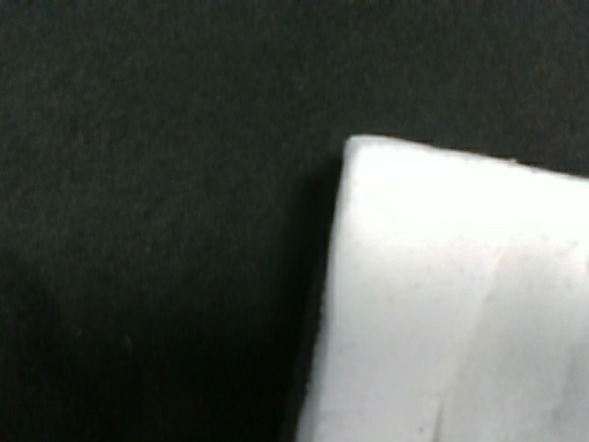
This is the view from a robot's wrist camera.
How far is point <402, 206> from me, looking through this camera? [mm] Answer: Depth: 80 millimetres.
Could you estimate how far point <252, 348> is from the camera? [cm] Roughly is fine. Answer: About 10 centimetres.
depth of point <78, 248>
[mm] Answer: Approximately 104 millimetres.
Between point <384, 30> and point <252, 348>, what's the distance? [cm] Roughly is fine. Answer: roughly 6 centimetres
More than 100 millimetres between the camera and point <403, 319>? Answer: No.
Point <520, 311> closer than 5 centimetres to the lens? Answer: No.
